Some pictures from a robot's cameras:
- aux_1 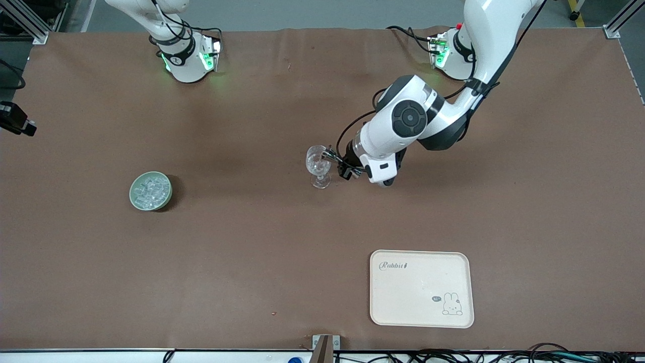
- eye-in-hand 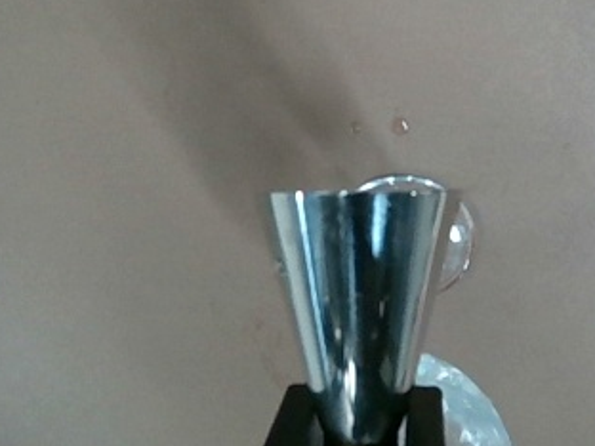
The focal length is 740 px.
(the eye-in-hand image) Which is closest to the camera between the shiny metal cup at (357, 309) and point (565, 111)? The shiny metal cup at (357, 309).
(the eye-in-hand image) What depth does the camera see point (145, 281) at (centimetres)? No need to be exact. 39 cm.
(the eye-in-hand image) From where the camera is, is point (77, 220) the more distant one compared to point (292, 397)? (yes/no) Yes.
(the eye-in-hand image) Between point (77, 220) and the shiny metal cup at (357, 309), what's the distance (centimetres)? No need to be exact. 26 cm.
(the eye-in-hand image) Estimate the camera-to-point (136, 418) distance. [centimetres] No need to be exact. 44 cm.
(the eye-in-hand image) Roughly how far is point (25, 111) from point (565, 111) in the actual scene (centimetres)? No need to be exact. 24 cm.
